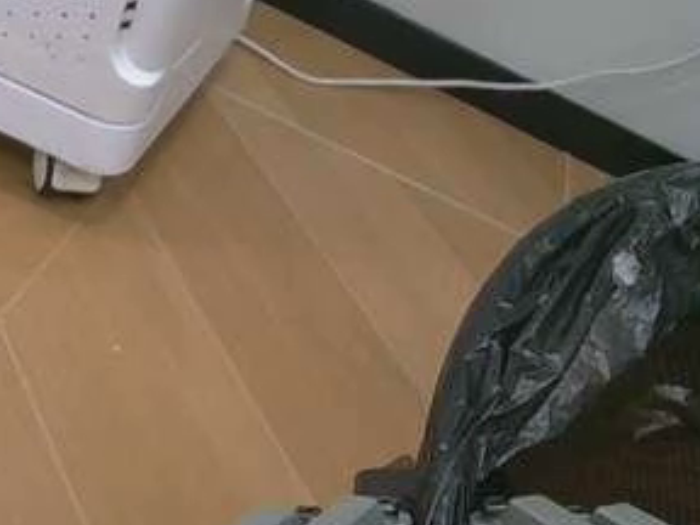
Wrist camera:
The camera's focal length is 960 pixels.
Operator: How far is point <421, 144> beyond point <6, 360> as seen from the camera?
Robot: Point <421, 144> sits 43cm further back.
Operator: Which is further into the scene, point <8, 93> or point <312, 25>?
Robot: That would be point <312, 25>.
Operator: How far is point <59, 66> from me, looking through this camera?
Robot: 63cm or so.
